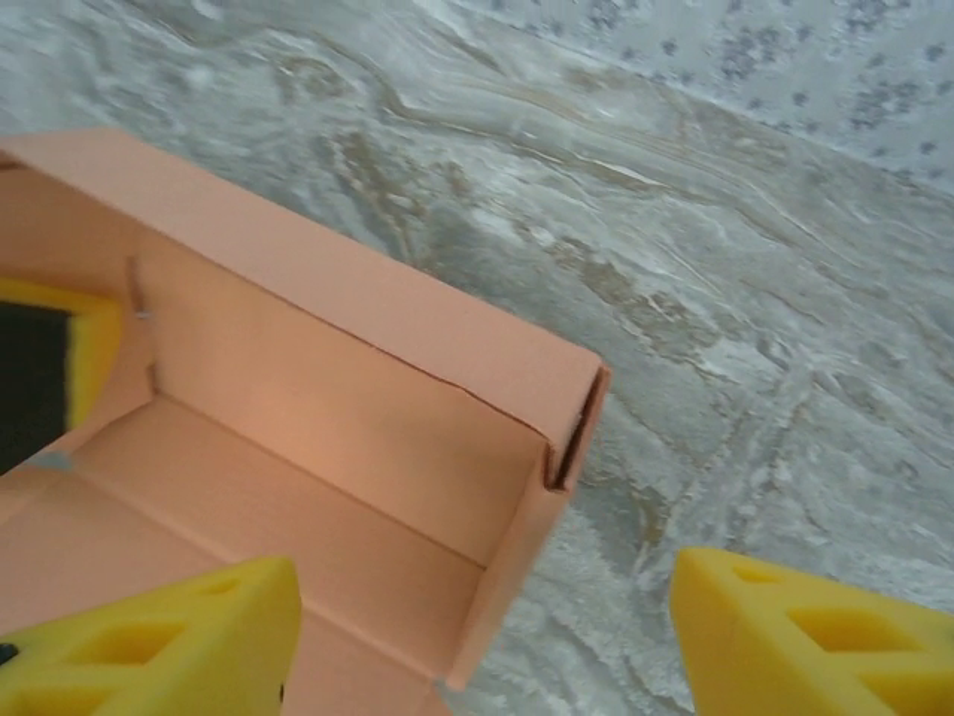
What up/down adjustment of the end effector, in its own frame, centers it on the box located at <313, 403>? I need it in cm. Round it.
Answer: down: 2 cm
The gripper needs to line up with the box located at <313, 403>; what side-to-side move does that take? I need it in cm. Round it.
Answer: left: 5 cm
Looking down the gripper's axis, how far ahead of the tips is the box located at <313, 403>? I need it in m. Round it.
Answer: about 0.10 m
